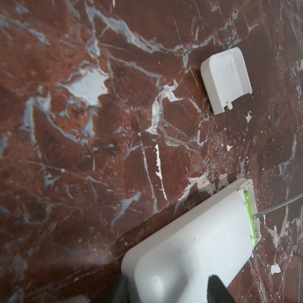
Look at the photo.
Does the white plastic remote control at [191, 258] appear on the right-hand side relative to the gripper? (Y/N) Y.
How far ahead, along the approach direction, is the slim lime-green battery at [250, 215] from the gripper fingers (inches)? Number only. 2.4
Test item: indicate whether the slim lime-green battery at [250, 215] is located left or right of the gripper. right
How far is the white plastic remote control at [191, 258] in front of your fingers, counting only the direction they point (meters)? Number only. 0.015
